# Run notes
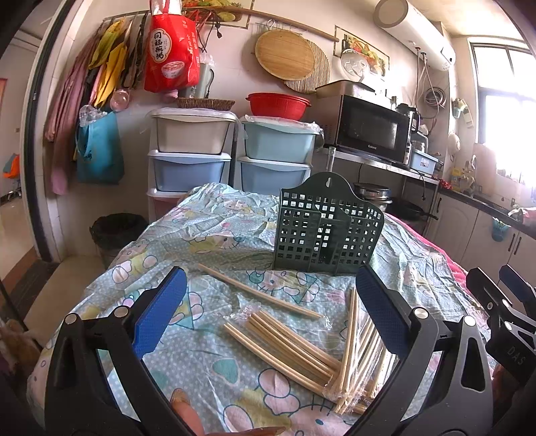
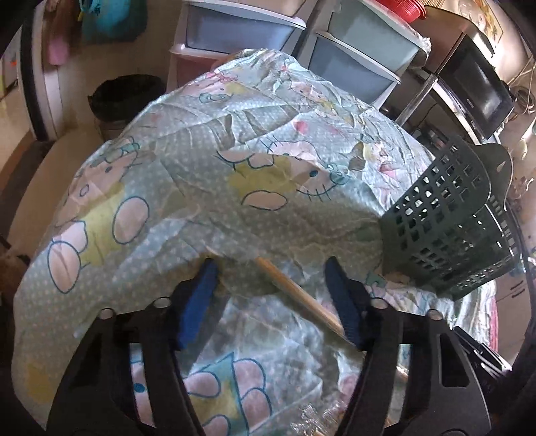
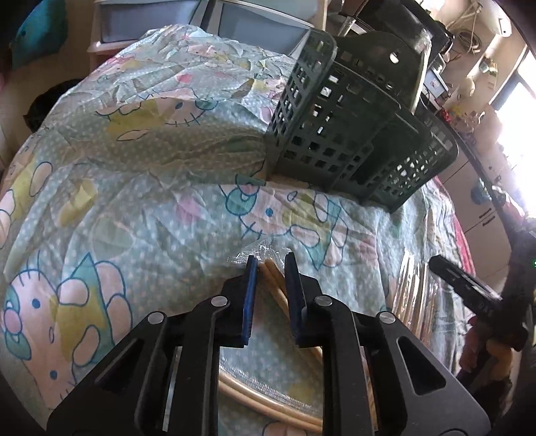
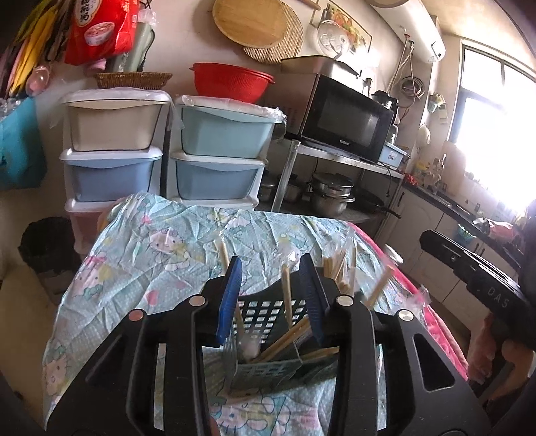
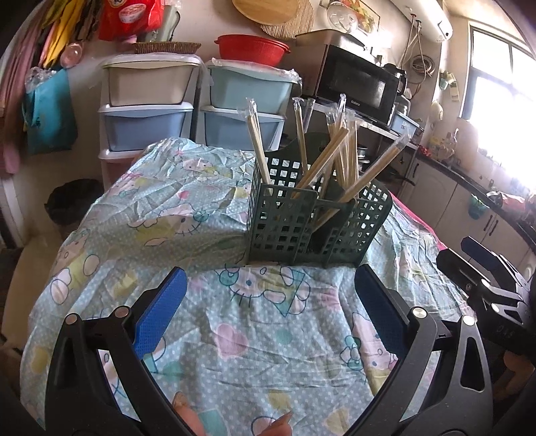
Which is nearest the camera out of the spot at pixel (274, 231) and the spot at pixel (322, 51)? The spot at pixel (274, 231).
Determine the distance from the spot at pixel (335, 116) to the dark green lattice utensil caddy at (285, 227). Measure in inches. 6.2 in.
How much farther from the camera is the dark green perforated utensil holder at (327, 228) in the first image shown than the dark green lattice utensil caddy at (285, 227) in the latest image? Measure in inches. 2.9 in.
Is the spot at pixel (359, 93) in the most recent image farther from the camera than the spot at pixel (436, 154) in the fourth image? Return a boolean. False
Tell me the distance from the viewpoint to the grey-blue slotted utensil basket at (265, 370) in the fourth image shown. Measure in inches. 6.1 in.
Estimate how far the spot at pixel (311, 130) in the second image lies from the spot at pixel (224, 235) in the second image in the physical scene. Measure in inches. 7.1 in.
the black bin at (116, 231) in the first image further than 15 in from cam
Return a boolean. True
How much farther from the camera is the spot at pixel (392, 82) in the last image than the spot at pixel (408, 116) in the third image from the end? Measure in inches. 21.1 in.
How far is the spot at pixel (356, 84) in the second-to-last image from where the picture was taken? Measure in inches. 44.9 in.
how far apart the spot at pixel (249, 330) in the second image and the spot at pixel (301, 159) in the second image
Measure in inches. 5.4 in.
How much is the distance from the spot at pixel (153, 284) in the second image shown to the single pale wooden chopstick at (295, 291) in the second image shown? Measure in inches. 3.2 in.
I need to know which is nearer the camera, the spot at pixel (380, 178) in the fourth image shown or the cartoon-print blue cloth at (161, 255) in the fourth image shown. The cartoon-print blue cloth at (161, 255) in the fourth image shown.
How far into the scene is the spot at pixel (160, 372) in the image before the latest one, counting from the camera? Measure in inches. 6.8 in.
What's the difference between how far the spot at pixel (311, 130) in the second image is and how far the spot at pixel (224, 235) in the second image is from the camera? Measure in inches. 4.4 in.
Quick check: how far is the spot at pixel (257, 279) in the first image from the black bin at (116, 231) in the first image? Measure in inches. 36.8 in.
